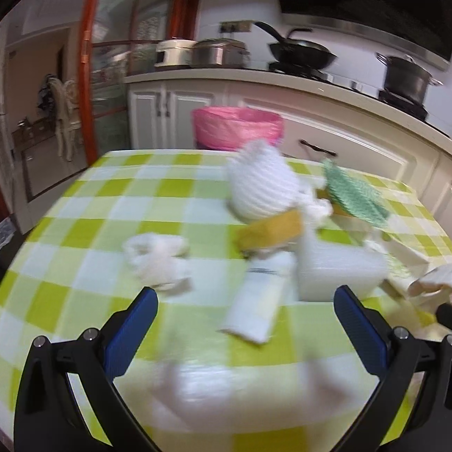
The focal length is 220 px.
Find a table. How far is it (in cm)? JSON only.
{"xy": [73, 216], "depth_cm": 24.8}
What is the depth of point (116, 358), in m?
0.060
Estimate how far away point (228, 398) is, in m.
0.123
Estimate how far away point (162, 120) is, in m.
0.926
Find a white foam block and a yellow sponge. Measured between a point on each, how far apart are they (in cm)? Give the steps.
White foam block: pixel (341, 271), depth ≈ 17.0 cm
Yellow sponge: pixel (271, 229), depth ≈ 18.6 cm
Gap in the image plane ≈ 7.0 cm
Depth gap = 18.6 - 17.0 = 1.6 cm
Distance = √(gap in the image plane² + depth gap²) = √(7.0² + 1.6²) = 7.2 cm
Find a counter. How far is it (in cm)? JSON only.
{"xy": [400, 113], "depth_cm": 39.6}
